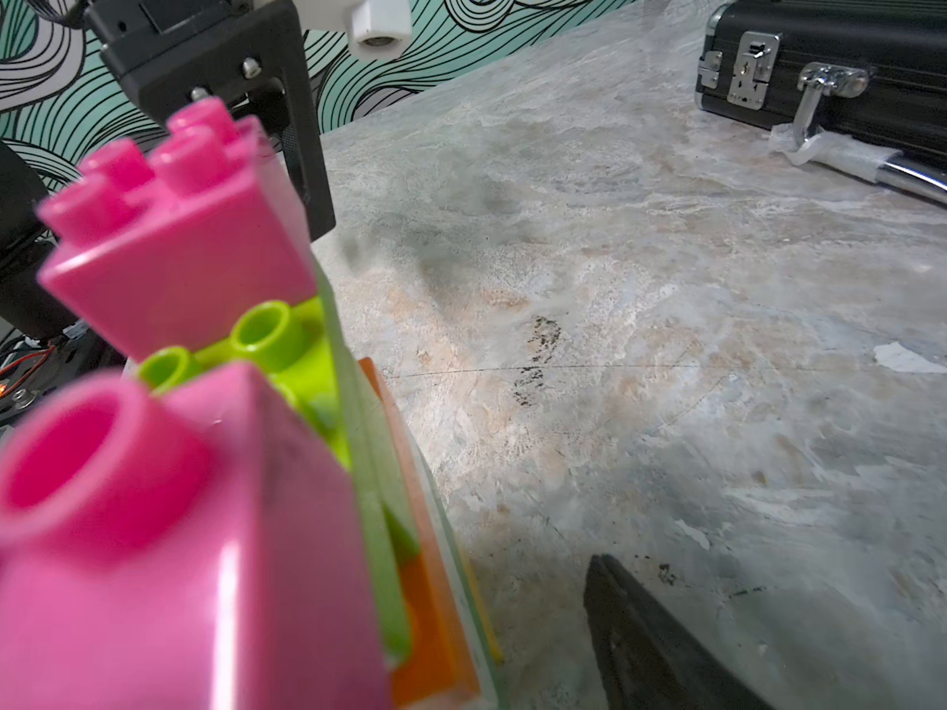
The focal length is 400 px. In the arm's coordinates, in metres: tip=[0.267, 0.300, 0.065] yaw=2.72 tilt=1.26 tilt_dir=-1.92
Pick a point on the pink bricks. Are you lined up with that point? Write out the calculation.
Pink bricks: pixel (187, 260)
Where the gripper would land if lowered straight down: (464, 640)
Offset right in the image ~ -0.019 m
Offset up in the image ~ 0.019 m
Image right, in the arm's axes = (cos(yaw), sin(yaw)) = (cos(2.72), sin(2.72)) = (-0.912, 0.409)
Image up, in the arm's axes = (-sin(yaw), cos(yaw)) = (-0.409, -0.912)
Move = offset right * image right + offset up * image up = -0.019 * (-0.912, 0.409) + 0.019 * (-0.409, -0.912) = (0.010, -0.025) m
Target = tip + move = (0.267, 0.300) + (0.010, -0.025) = (0.277, 0.275) m
Length of the move = sqrt(0.010**2 + (-0.025)**2) = 0.027 m
Lined up (within 0.02 m)? 0.027 >= 0.02, so no
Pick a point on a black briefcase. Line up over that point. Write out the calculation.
Black briefcase: pixel (858, 80)
Where the gripper would land if lowered straight down: (464, 640)
Offset right in the image ~ 0.243 m
Offset up in the image ~ 0.224 m
Image right, in the arm's axes = (cos(yaw), sin(yaw)) = (cos(2.72), sin(2.72)) = (-0.912, 0.409)
Image up, in the arm's axes = (-sin(yaw), cos(yaw)) = (-0.409, -0.912)
Move = offset right * image right + offset up * image up = 0.243 * (-0.912, 0.409) + 0.224 * (-0.409, -0.912) = (-0.313, -0.105) m
Target = tip + move = (0.267, 0.300) + (-0.313, -0.105) = (-0.046, 0.195) m
Length of the move = sqrt((-0.313)**2 + (-0.105)**2) = 0.330 m
Lined up before moving (within 0.02 m)? 0.330 >= 0.02, so no
